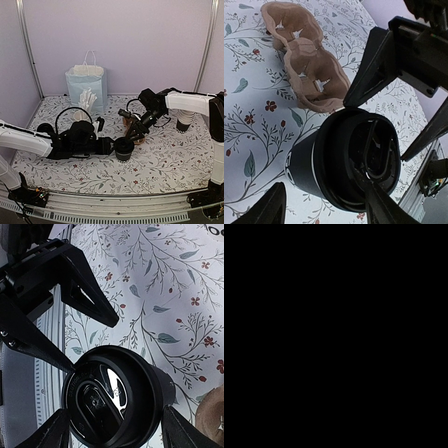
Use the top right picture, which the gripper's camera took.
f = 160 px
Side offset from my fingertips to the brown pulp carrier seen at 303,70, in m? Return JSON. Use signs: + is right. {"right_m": -0.036}
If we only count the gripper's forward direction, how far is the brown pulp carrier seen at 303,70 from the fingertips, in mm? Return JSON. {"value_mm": 190}
